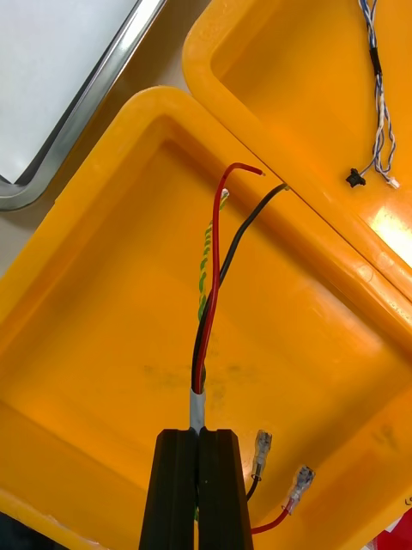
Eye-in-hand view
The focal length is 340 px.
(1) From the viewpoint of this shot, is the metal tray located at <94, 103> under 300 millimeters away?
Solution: yes
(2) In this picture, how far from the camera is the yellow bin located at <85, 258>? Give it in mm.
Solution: Its depth is about 266 millimeters.
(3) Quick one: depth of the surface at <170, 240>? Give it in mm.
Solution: That's 265 millimeters.
